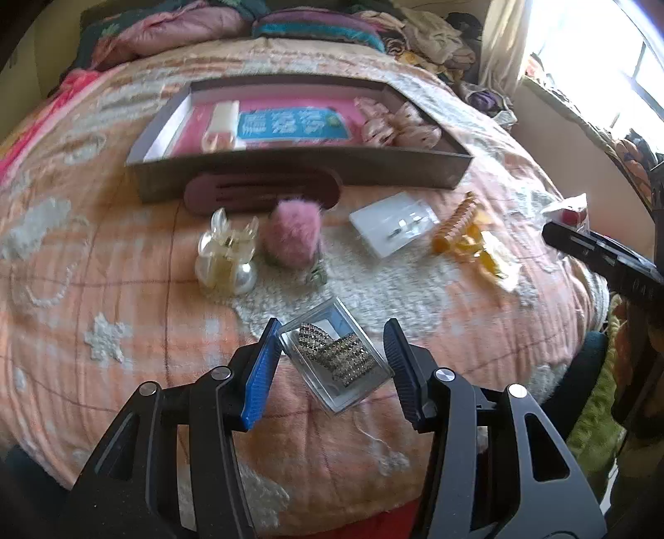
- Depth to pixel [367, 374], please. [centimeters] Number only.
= 9.4
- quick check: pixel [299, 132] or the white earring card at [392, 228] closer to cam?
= white earring card at [392, 228]
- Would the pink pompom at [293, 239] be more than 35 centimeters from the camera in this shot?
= no
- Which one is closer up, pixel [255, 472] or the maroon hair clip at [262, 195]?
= pixel [255, 472]
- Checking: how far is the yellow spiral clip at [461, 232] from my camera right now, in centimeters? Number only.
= 18.2
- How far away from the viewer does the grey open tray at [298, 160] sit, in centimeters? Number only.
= 16.7
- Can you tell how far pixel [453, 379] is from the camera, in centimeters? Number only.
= 7.1
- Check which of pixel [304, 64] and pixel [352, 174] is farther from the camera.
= pixel [304, 64]
